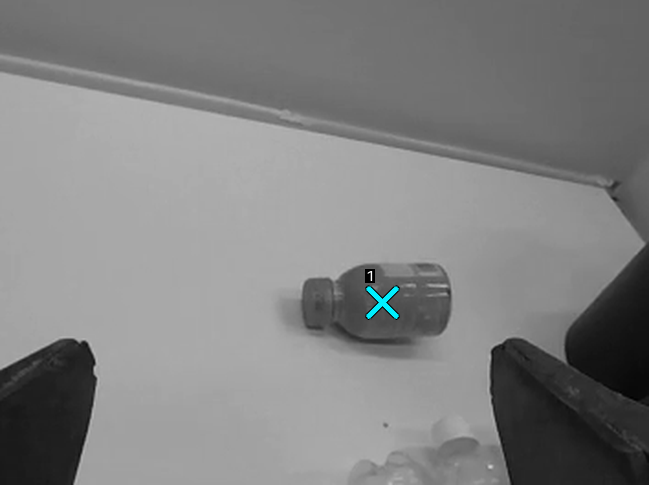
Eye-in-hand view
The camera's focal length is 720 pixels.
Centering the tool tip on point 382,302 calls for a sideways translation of 5.6 centimetres right.
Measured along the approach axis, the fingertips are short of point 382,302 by 25.5 centimetres.
